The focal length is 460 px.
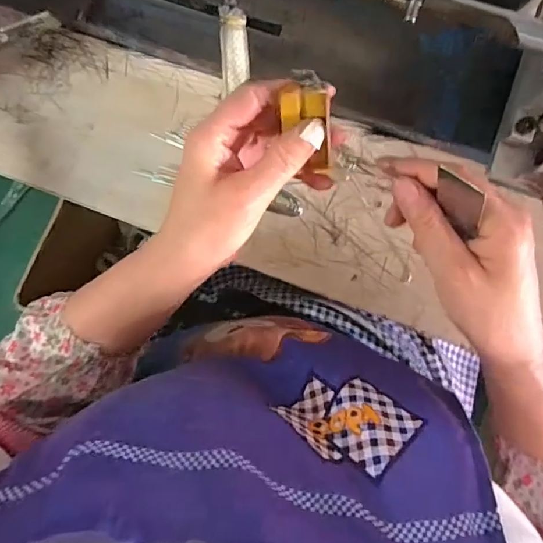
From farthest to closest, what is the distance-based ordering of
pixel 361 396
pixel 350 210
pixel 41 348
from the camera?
pixel 350 210 > pixel 41 348 > pixel 361 396

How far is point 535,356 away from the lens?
26.8 centimetres

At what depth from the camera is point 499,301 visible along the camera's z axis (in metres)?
0.25

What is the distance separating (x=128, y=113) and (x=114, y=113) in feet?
0.04

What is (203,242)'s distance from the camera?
265 millimetres

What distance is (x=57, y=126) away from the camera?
0.45 m

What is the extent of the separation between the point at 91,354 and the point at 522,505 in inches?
11.24

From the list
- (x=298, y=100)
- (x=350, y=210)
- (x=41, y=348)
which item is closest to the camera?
(x=298, y=100)

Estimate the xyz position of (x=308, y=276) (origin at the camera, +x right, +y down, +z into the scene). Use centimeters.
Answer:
(3.6, -0.2, 43.7)

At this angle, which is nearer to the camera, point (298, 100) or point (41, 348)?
point (298, 100)

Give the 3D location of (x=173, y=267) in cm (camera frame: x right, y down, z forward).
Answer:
(-5.6, -0.7, 27.9)

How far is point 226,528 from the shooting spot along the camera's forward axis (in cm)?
19.4

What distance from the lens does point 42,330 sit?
0.31 m

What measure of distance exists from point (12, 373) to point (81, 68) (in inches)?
11.77

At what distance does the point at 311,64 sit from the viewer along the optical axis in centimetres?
38.7

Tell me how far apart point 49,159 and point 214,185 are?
0.928 feet

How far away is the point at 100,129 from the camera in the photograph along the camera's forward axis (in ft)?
1.47

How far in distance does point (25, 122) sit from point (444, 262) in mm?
420

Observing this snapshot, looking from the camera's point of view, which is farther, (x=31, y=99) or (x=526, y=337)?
(x=31, y=99)

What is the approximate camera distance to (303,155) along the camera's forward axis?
0.821 feet

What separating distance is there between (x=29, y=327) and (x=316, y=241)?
23.4cm

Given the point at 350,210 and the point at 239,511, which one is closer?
the point at 239,511

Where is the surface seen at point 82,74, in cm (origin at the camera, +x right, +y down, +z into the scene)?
(-18.8, -20.1, 44.6)
